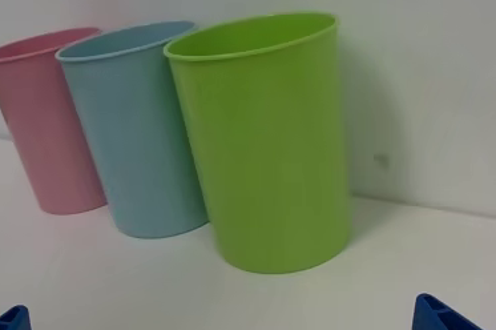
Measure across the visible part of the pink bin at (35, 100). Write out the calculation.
True span ≈ 25.6 cm
Edges: (38, 36), (46, 211)
Apparent span = √((46 − 38)² + (211 − 36)²) = 175 px
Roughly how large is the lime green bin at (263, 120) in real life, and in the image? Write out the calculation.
True span ≈ 26.6 cm
Edges: (250, 19), (266, 271)
Apparent span = √((266 − 250)² + (271 − 19)²) = 253 px
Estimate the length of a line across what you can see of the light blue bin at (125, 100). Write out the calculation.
True span ≈ 26.1 cm
Edges: (124, 30), (161, 235)
Apparent span = √((161 − 124)² + (235 − 30)²) = 208 px
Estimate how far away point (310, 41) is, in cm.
42.8
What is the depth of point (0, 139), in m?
1.077
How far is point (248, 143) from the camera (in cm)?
46.0
